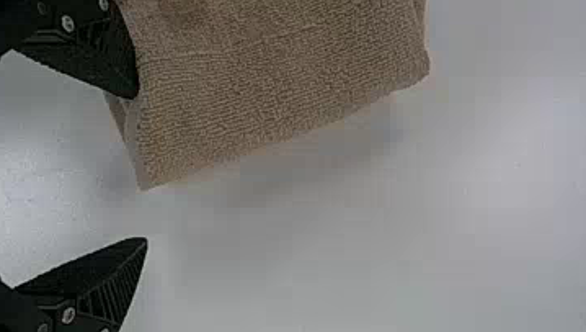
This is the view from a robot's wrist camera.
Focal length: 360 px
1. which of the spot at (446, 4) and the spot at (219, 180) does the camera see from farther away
the spot at (446, 4)
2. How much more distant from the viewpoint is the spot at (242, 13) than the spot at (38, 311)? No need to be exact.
4in
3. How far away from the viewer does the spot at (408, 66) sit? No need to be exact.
8in
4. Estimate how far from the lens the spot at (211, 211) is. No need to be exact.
8in
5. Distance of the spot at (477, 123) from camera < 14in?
yes
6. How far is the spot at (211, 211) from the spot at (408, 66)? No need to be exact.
6in
